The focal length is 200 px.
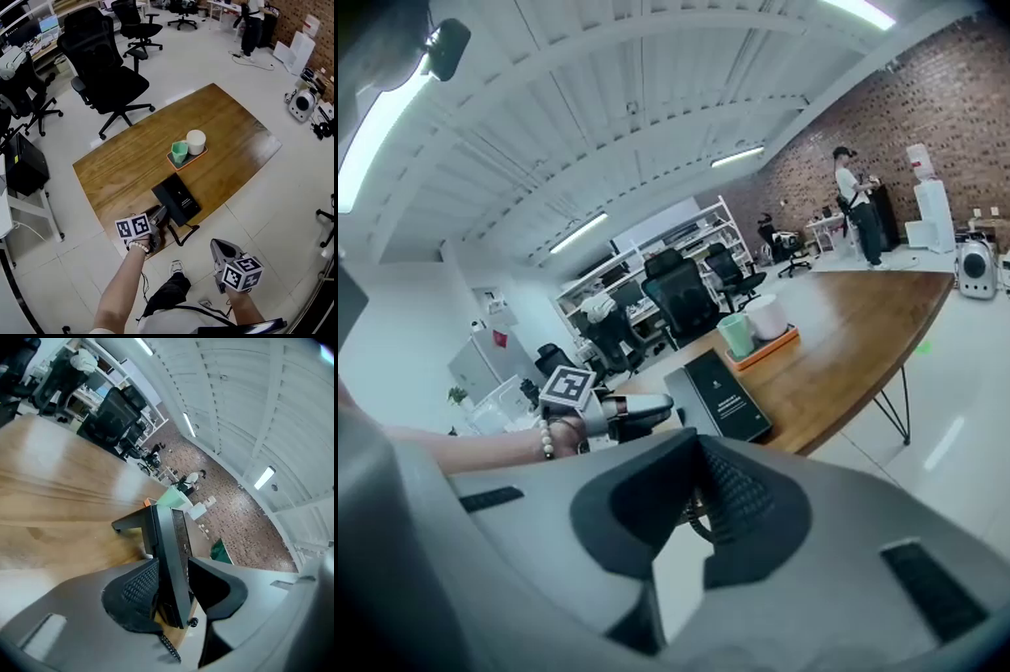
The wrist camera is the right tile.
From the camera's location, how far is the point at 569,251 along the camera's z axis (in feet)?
12.042

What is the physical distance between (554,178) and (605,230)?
1.780 meters

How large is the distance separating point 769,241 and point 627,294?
249.6 centimetres

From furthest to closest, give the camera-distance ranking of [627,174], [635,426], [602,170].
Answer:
[627,174] → [602,170] → [635,426]

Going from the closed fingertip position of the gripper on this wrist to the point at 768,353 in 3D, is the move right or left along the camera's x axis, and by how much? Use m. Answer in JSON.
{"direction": "right", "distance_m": 0.200}

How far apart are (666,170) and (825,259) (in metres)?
3.122

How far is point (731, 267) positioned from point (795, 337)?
7.660ft

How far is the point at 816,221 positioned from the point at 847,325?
309.8cm

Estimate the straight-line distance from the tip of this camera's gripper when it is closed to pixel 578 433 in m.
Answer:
0.181

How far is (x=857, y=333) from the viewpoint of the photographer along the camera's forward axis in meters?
0.284

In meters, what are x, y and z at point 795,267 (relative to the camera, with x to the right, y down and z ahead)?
(2.004, -1.158, 2.835)

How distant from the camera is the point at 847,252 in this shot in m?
2.180

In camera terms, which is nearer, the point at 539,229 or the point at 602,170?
the point at 602,170

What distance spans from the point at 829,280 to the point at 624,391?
0.801 metres

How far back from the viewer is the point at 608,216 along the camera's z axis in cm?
335.1

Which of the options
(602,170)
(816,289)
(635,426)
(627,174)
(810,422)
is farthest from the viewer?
(627,174)

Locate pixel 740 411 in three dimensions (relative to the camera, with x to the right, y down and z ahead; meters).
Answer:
(0.094, 0.109, 0.264)

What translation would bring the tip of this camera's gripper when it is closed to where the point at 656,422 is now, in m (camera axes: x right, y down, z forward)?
(-0.032, 0.078, 0.180)

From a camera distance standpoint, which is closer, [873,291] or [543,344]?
[873,291]

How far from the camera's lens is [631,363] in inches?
78.97

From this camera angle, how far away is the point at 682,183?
3279mm

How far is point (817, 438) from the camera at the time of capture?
19.2 centimetres

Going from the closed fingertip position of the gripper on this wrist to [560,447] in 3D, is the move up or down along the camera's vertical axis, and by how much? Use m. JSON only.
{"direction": "down", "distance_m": 0.077}

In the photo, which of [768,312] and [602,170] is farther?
[602,170]

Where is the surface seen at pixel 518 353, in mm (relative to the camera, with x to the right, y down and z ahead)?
(-1414, 162, 1579)

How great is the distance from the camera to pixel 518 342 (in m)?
1.645

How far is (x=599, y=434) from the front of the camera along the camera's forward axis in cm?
23.2
